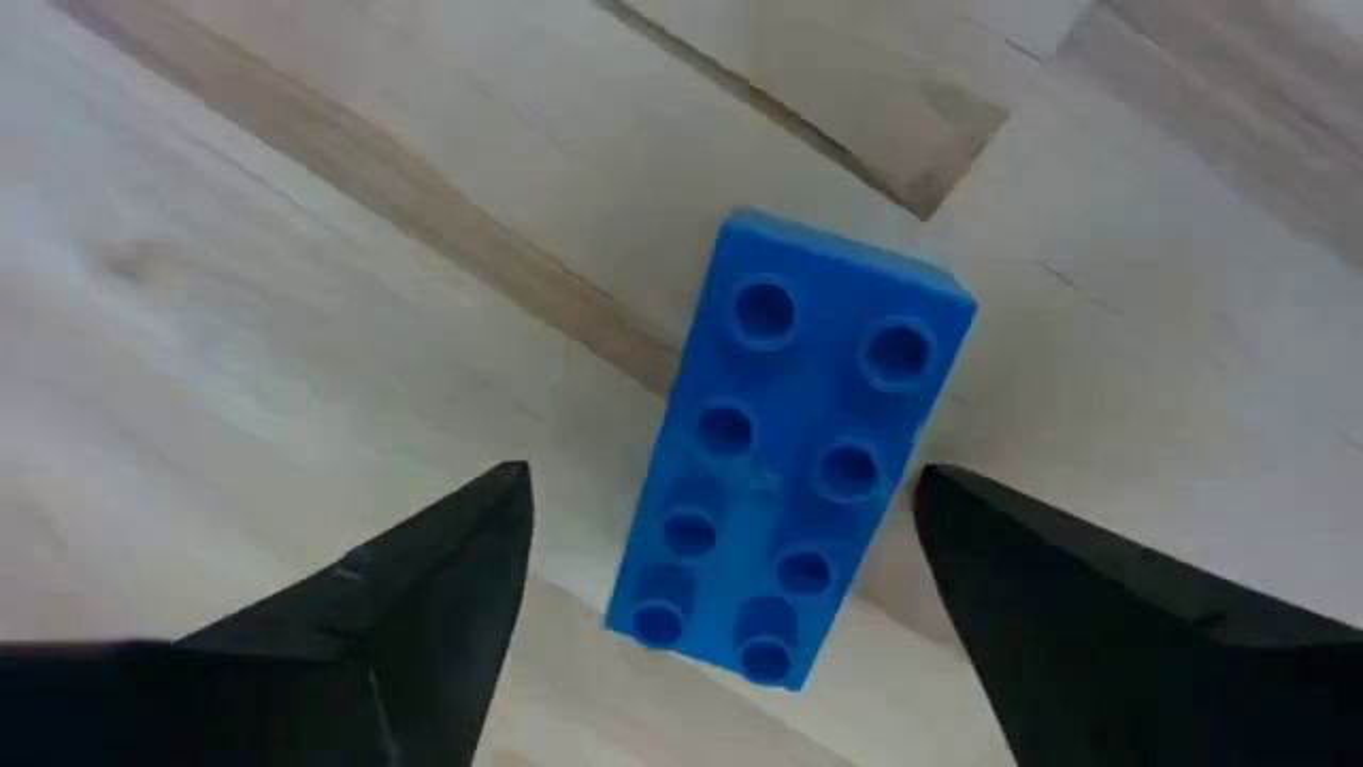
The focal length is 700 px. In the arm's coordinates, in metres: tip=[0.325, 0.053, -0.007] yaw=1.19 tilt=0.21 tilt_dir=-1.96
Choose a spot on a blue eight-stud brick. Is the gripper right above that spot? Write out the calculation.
Blue eight-stud brick: pixel (793, 480)
Where the gripper would land: (745, 495)
Gap right in the image ~ 0.008 m
Gap up in the image ~ 0.013 m
Image right, in the arm's axes = (cos(yaw), sin(yaw)) = (cos(1.19), sin(1.19)) = (0.372, 0.928)
Image up, in the arm's axes = (-sin(yaw), cos(yaw)) = (-0.928, 0.372)
Move = gap right * image right + gap up * image up = 0.008 * (0.372, 0.928) + 0.013 * (-0.928, 0.372) = (-0.009, 0.012) m
Target = tip + move = (0.325, 0.053) + (-0.009, 0.012) = (0.316, 0.065) m
Length of the move = sqrt((-0.009)**2 + 0.012**2) = 0.015 m
Lined up (within 0.02 m)? 0.015 < 0.02, so yes
